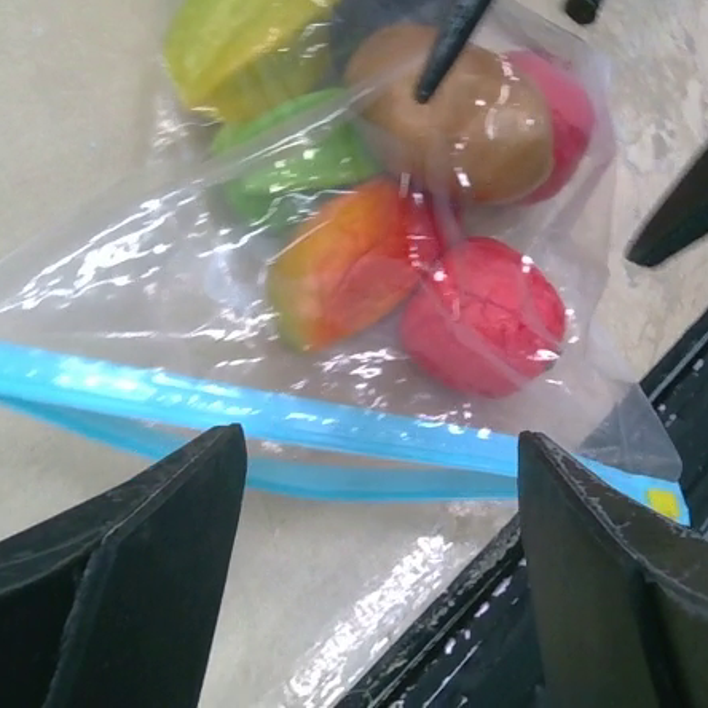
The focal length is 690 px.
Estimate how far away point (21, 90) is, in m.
0.28
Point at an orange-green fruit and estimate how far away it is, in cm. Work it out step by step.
Location: (356, 260)
Opposite edges: (279, 329), (425, 195)
Size in the image = √((425 - 279)² + (329 - 195)²) = 198 px
Actual size ≈ 7.8 cm
Depth = focal length × actual size / size in the image = 690 × 7.8 / 198 = 27.2 cm
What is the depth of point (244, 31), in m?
0.27
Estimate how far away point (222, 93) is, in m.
0.27
